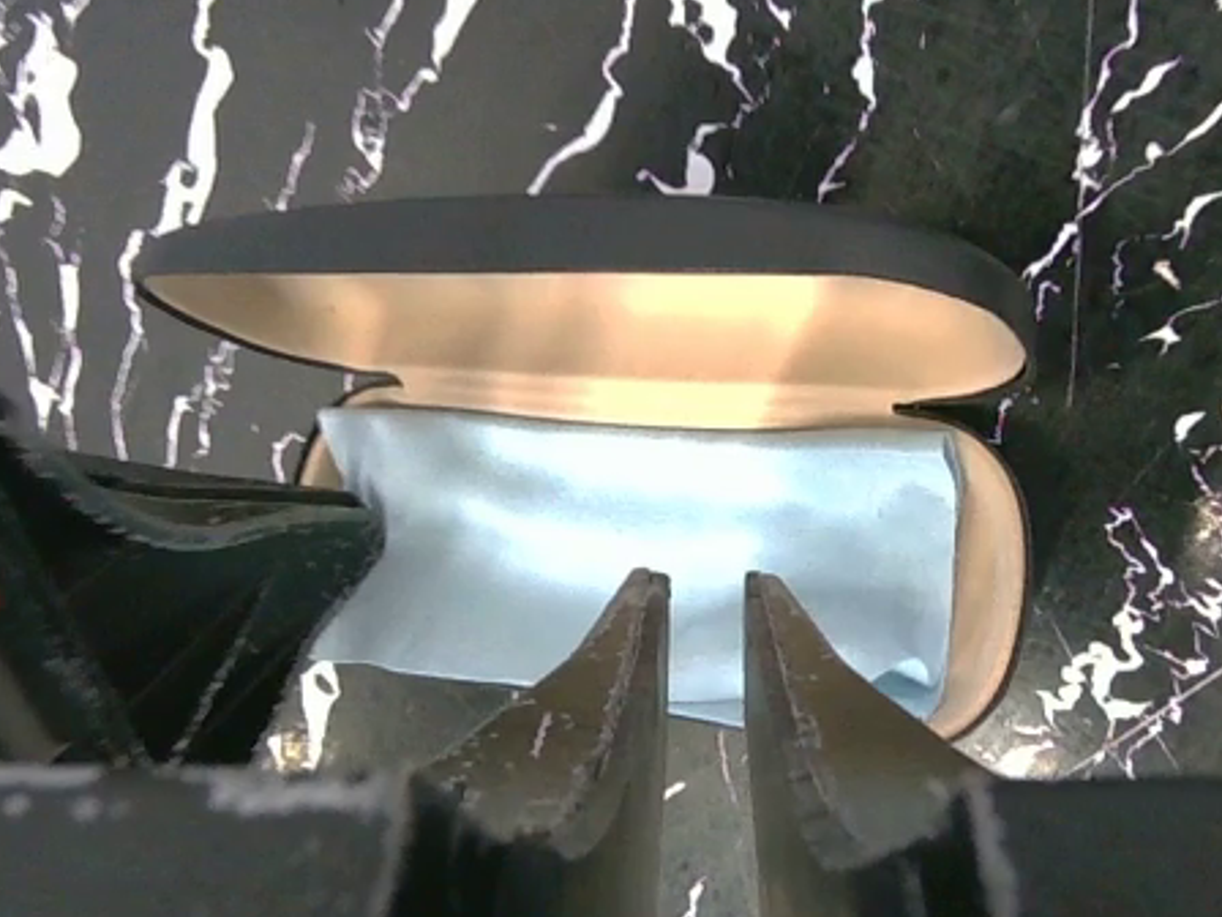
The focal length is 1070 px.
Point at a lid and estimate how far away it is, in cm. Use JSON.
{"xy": [707, 315], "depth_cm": 17.2}
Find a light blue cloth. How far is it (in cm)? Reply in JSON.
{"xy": [519, 519], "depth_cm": 22.3}
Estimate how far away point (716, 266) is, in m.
0.15
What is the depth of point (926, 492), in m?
0.19
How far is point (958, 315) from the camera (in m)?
0.16
